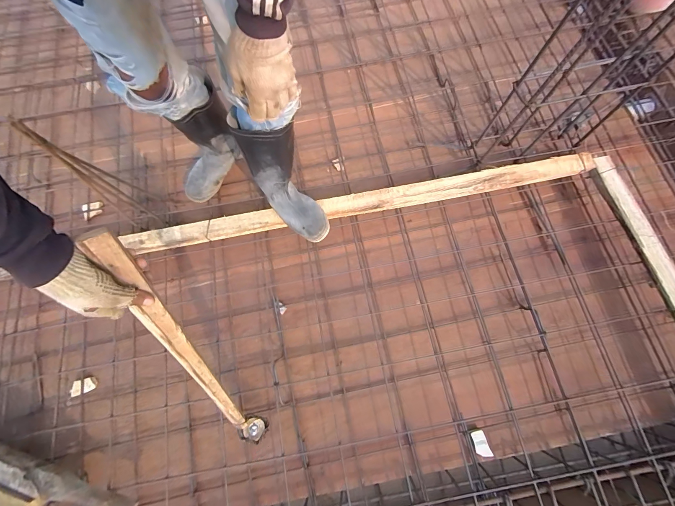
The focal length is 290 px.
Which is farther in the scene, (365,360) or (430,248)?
(430,248)

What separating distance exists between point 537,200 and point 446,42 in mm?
845

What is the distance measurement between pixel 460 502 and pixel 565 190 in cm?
104.2

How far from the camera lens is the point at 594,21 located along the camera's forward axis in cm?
127.2

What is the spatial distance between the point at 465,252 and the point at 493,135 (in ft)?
1.587

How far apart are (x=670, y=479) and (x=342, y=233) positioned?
1.098 m

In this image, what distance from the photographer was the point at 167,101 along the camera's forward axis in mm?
595

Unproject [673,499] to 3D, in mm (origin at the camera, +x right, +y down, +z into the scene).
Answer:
(864, 634, 747)

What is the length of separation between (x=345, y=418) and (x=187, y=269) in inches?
27.89

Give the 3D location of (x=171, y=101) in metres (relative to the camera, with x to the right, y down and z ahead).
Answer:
(-0.342, -0.313, 0.599)

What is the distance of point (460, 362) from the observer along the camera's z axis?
884 mm

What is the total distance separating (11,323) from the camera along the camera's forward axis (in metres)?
0.917

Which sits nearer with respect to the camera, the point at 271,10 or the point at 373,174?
the point at 271,10

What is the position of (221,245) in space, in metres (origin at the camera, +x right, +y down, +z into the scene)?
(-0.399, -0.025, 1.000)

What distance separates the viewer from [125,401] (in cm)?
85.6

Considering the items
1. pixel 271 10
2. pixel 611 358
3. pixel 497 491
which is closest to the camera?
pixel 271 10

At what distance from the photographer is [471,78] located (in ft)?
3.985

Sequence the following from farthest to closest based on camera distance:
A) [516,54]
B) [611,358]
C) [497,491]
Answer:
[516,54] > [611,358] > [497,491]

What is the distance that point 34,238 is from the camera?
13.42 inches

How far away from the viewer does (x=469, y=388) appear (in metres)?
0.874

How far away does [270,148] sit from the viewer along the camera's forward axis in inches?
26.07

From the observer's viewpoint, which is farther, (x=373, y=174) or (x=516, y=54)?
(x=516, y=54)

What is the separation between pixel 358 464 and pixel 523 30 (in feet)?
6.073
